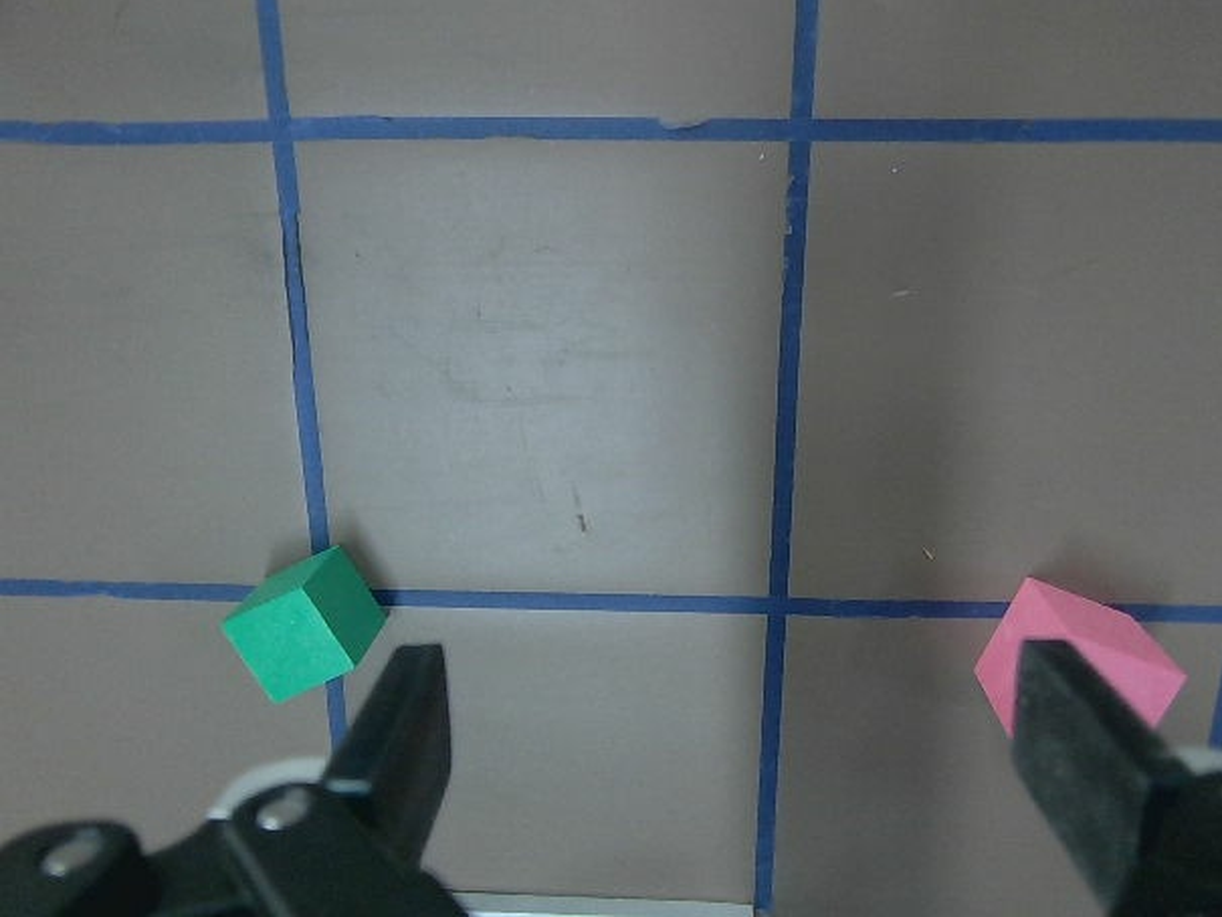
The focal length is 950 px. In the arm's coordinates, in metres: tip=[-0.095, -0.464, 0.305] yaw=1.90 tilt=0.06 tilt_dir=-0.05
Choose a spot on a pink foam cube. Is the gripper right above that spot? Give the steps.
Pink foam cube: at (1119, 649)
Going straight down, the gripper lands at: (714, 343)
Error right in the image ≈ 0.184 m
Error up in the image ≈ -0.135 m
Image right, in the arm's axes = (cos(yaw), sin(yaw)) = (cos(1.90), sin(1.90)) = (-0.323, 0.946)
Image up, in the arm's axes = (-sin(yaw), cos(yaw)) = (-0.946, -0.323)
Move = error right × image right + error up × image up = 0.184 × (-0.323, 0.946) + (-0.135) × (-0.946, -0.323) = (0.068, 0.218) m
Goal = tip + move = (-0.095, -0.464) + (0.068, 0.218) = (-0.027, -0.246) m
Distance to move = √(0.068² + 0.218²) = 0.228 m
Lined up (within 0.02 m)? 0.228 ≥ 0.02, so no
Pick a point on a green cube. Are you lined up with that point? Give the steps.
Green cube: at (303, 629)
Going straight down, the gripper lands at: (714, 343)
Error right in the image ≈ -0.196 m
Error up in the image ≈ -0.126 m
Image right, in the arm's axes = (cos(yaw), sin(yaw)) = (cos(1.90), sin(1.90)) = (-0.323, 0.946)
Image up, in the arm's axes = (-sin(yaw), cos(yaw)) = (-0.946, -0.323)
Move = error right × image right + error up × image up = -0.196 × (-0.323, 0.946) + (-0.126) × (-0.946, -0.323) = (0.183, -0.145) m
Goal = tip + move = (-0.095, -0.464) + (0.183, -0.145) = (0.088, -0.609) m
Distance to move = √(0.183² + (-0.145)²) = 0.233 m
Lined up (within 0.02 m)? 0.233 ≥ 0.02, so no
